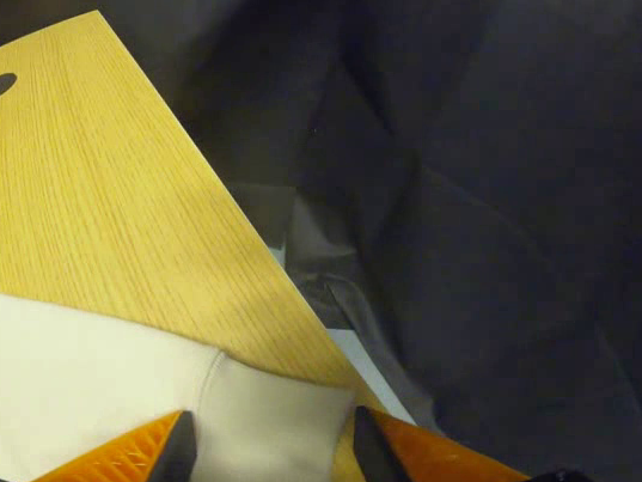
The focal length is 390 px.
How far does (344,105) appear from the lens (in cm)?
54.4

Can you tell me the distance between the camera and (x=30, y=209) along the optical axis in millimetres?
158

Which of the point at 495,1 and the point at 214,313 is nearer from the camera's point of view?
the point at 214,313

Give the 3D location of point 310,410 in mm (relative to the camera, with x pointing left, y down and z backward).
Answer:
(2, 68, -123)

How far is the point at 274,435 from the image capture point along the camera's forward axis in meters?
0.12

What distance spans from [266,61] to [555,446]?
0.79 metres

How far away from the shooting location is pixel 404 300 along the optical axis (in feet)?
1.93

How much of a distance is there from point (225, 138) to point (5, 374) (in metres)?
0.60

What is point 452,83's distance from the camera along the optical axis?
358 mm

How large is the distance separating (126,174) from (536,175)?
34.8 centimetres

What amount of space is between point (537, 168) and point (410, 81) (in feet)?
0.60

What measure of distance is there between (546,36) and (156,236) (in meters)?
0.35

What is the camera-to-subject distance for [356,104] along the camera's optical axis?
0.52 meters

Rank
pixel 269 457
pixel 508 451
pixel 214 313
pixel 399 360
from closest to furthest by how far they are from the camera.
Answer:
pixel 269 457, pixel 214 313, pixel 508 451, pixel 399 360

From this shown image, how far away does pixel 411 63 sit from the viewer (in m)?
0.39

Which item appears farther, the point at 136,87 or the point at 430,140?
the point at 430,140

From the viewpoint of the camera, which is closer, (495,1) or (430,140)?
(495,1)

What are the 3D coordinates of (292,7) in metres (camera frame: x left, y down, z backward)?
(0.029, -0.390, -0.468)

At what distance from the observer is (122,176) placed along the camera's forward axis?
6.93 inches

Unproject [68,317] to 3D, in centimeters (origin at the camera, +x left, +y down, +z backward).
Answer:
(10.2, 3.6, -12.9)

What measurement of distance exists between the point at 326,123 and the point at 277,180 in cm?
23.5

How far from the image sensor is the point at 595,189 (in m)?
0.28

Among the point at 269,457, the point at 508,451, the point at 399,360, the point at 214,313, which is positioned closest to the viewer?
the point at 269,457
